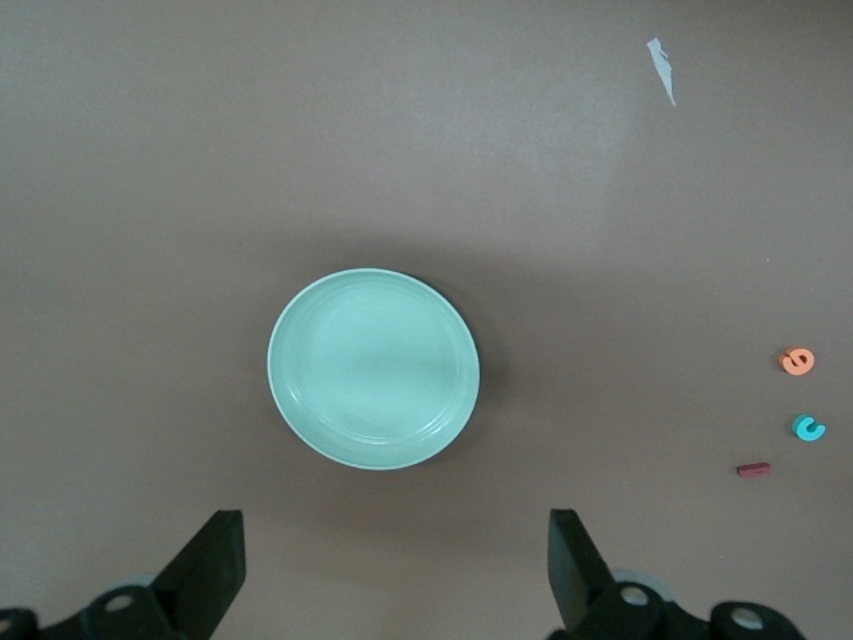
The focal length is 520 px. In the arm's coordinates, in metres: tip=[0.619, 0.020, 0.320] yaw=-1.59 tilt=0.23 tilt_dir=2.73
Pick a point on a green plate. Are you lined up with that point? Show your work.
Green plate: pixel (375, 367)
Where the gripper would land: (450, 289)
Gap right in the image ≈ -0.072 m
Gap up in the image ≈ -0.073 m
Image right, in the arm's axes = (cos(yaw), sin(yaw)) = (cos(-1.59), sin(-1.59)) = (-0.019, -1.000)
Image up, in the arm's axes = (-sin(yaw), cos(yaw)) = (1.000, -0.019)
Move = gap right · image right + gap up · image up = -0.072 · (-0.019, -1.000) + (-0.073) · (1.000, -0.019) = (-0.072, 0.073) m
New position = tip + move = (0.619, 0.020) + (-0.072, 0.073) = (0.547, 0.093) m
Length of the move = √((-0.072)² + 0.073²) = 0.103 m
Lined up (within 0.02 m)? 0.103 ≥ 0.02, so no
